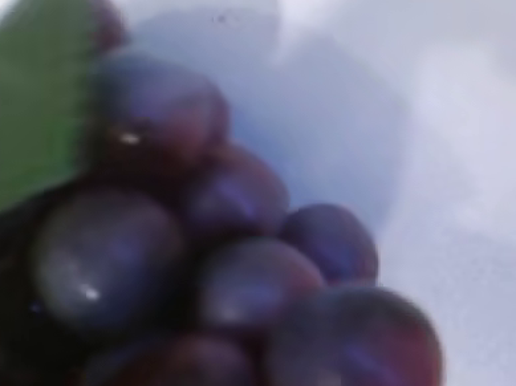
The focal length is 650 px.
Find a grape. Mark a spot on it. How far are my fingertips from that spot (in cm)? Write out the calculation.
Where the fingertips would meet: at (252, 376), depth ≈ 12.1 cm
Grape: at (354, 354), depth ≈ 7.3 cm
Forward = object depth - fingertip depth = 7.3 - 12.1 = -4.8 cm
Right of the fingertips ≈ 1.2 cm
Down from the fingertips ≈ -1.3 cm
Total distance = √(forward² + right² + down²) = √((-4.8)² + 1.2² + (-1.3)²) = 5.1 cm
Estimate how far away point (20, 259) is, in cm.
8.6
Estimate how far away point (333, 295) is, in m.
0.08
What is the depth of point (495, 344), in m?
0.13
